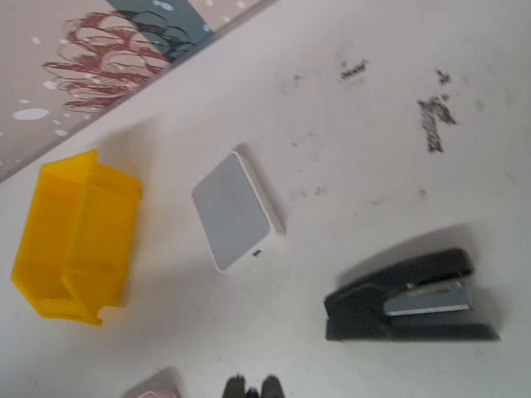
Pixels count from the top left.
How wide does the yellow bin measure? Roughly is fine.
139 mm or so.
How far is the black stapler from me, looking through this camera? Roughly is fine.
Depth: 240 mm.
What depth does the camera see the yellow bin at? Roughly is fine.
Close to 387 mm.
